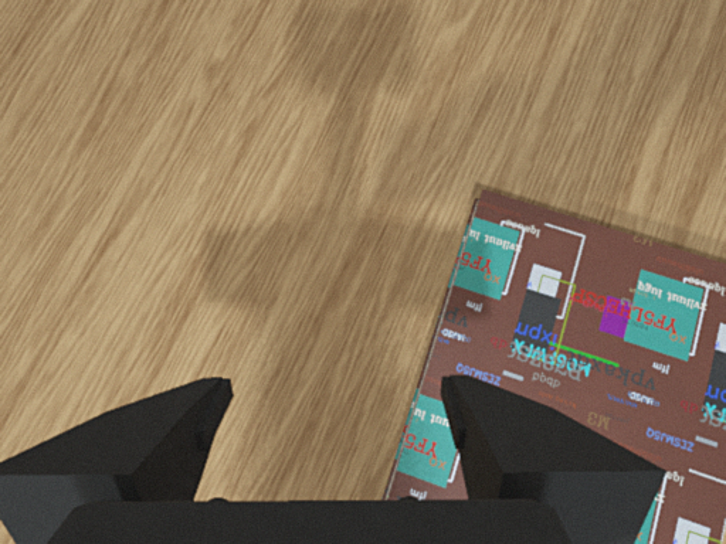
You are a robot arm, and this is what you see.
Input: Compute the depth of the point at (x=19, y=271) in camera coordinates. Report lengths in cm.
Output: 20.9 centimetres
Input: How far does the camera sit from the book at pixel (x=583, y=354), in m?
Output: 0.180 metres
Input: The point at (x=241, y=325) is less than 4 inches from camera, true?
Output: No
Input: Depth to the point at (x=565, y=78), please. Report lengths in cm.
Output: 21.6 centimetres
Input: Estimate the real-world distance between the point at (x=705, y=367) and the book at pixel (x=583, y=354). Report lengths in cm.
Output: 6.0 centimetres
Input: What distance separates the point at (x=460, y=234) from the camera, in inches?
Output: 8.1 inches
